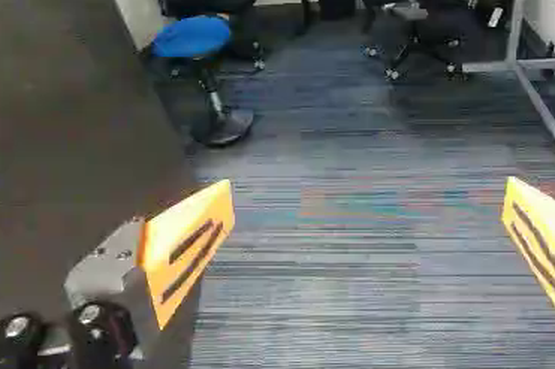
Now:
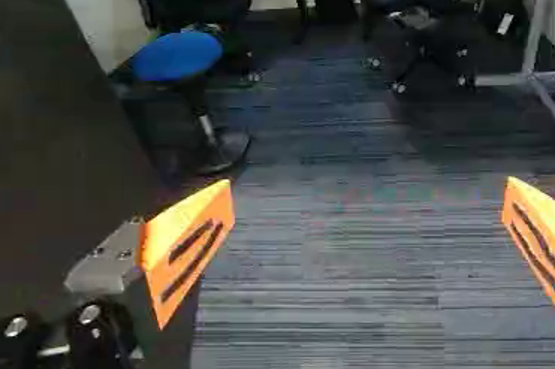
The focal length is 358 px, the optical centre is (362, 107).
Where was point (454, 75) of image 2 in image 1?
[443, 63]
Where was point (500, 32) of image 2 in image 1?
[490, 24]
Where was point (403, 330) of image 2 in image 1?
[382, 269]
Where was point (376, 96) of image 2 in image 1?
[372, 81]
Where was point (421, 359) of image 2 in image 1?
[396, 290]
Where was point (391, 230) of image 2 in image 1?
[377, 192]
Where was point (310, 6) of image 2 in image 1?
[313, 0]
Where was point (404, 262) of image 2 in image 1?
[387, 216]
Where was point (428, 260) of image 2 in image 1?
[408, 215]
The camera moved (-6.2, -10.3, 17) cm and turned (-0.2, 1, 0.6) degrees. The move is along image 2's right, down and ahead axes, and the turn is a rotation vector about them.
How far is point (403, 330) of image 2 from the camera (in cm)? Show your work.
Match in image 1: (382, 269)
Lens distortion: small
Without the rotation = (382, 269) rotated by (0.2, -1, -0.6) degrees = (377, 267)
Parallax in y = 267 - 330 = -63 px
Pixels from centre = 267 - 107 = 160 px
Depth = (focal length * move down - pixels from centre * move ahead) / parallax = (358 * (-10.3) - 160 * 17) / (-63) = (-3687.4 - 2720) / (-63) = -6407.4 / (-63) = 101.7 cm
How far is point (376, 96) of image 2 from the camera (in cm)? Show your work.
Match in image 1: (372, 81)
Lens distortion: small
Without the rotation = (372, 81) rotated by (0.2, -1, -0.6) degrees = (365, 80)
Parallax in y = 80 - 96 = -16 px
Pixels from centre = 80 - 107 = -27 px
Depth = (focal length * move down - pixels from centre * move ahead) / parallax = (358 * (-10.3) - (-27) * 17) / (-16) = (-3687.4 - (-459)) / (-16) = -3228.4 / (-16) = 201.8 cm
